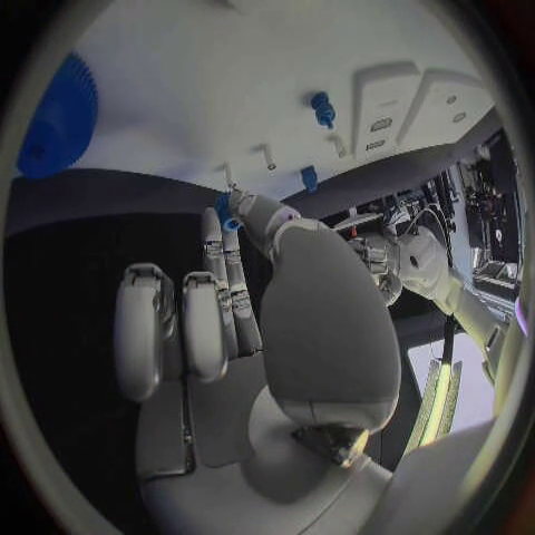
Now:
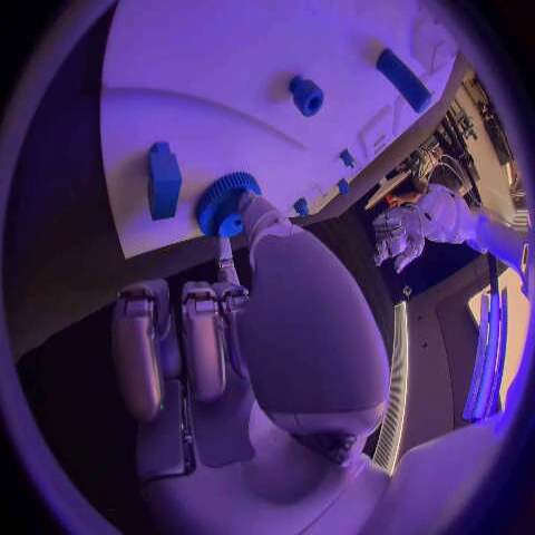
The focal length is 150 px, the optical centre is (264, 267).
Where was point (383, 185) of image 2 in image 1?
[352, 216]
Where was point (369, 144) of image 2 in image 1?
[366, 118]
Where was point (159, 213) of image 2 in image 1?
moved
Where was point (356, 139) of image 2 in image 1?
[348, 89]
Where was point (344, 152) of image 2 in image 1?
[323, 96]
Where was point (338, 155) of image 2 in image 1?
[309, 97]
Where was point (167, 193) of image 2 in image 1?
moved
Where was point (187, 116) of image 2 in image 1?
out of view
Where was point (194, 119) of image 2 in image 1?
out of view
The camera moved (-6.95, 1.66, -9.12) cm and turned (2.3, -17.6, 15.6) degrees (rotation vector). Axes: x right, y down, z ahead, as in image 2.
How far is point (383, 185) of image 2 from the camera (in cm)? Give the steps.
Match in image 1: (352, 216)
Lens distortion: too large to triangulate
Depth ≈ 116.8 cm
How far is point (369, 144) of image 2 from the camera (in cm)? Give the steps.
Match in image 1: (366, 118)
Lens distortion: too large to triangulate
Depth ≈ 15.7 cm
